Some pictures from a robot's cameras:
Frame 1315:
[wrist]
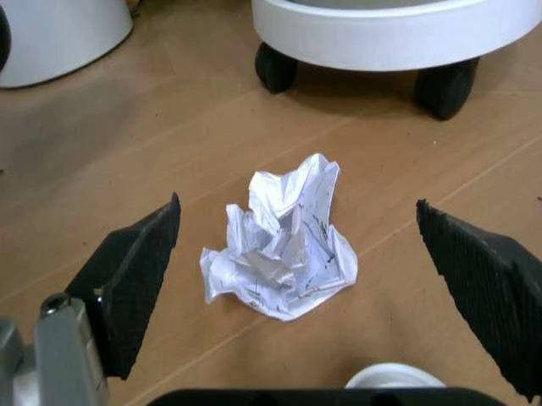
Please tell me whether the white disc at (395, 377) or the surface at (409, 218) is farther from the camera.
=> The surface at (409, 218).
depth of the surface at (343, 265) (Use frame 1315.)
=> 22.5 cm.
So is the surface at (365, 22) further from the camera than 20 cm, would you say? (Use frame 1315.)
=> Yes.
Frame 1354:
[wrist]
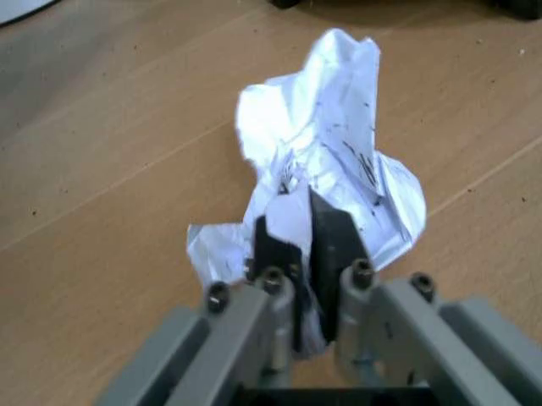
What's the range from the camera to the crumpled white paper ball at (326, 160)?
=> 15.6 cm.
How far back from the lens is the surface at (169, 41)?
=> 35.8 cm.
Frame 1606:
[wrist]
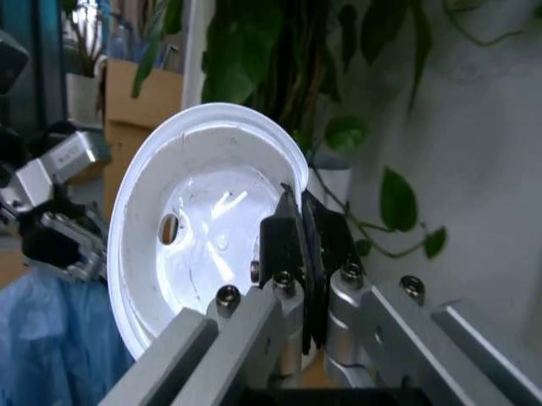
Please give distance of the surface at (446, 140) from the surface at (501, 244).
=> 23.8 cm.
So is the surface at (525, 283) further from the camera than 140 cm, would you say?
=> No.
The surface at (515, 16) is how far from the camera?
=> 59.2 cm.
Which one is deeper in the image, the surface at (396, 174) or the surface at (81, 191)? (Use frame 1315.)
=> The surface at (81, 191).
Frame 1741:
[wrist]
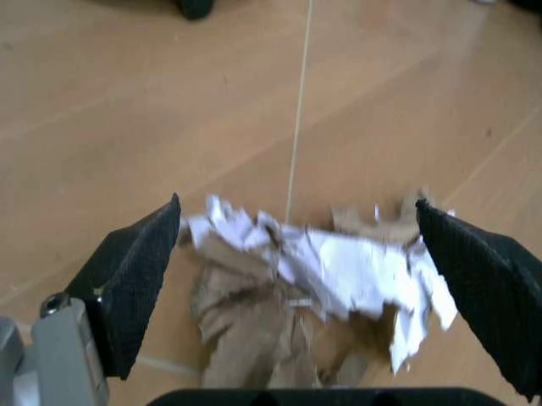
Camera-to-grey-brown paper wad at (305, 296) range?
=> 22.2 cm.
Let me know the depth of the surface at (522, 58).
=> 44.1 cm.
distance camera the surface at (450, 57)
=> 42.5 cm.
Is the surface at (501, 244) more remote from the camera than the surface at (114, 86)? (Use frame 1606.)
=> No.
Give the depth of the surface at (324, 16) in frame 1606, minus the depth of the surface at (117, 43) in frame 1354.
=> 22.6 cm.
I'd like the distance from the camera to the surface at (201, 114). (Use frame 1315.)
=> 43.8 cm.
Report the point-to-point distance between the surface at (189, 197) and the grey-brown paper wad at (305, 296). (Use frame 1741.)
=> 12.8 cm.
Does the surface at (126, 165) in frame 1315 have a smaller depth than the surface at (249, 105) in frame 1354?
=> No.
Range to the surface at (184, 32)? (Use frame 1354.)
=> 36.5 cm.
